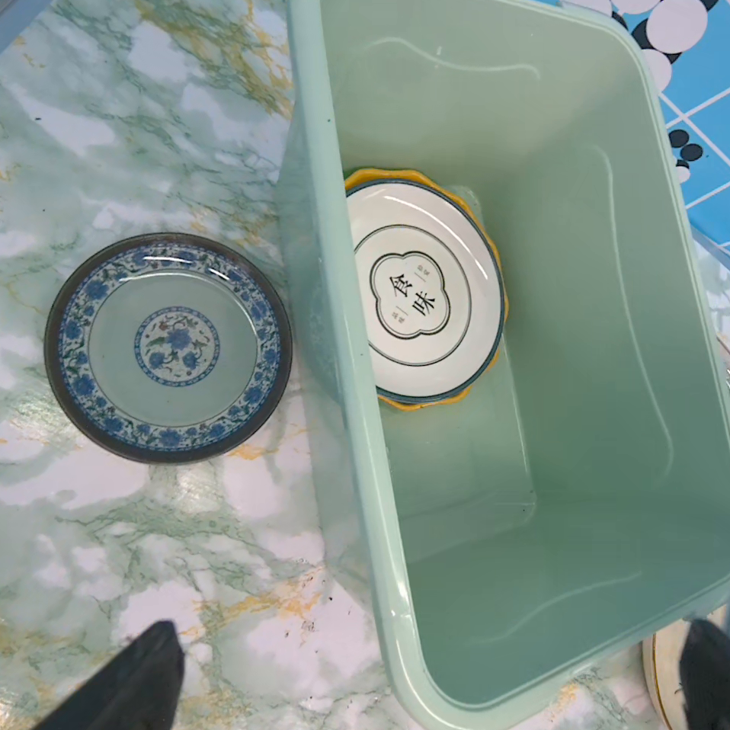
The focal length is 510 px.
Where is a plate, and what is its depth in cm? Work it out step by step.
Position in the image: (165, 324)
Edges: (167, 234), (167, 461)
Span in pixels = 461 - 234 = 227 px
Real span ≈ 15.0 cm
Depth = focal length · real span / span in pixels = 510 · 15.0 / 227 = 33.7 cm
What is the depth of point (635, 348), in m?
0.374
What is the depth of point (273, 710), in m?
0.357
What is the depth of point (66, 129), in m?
0.360
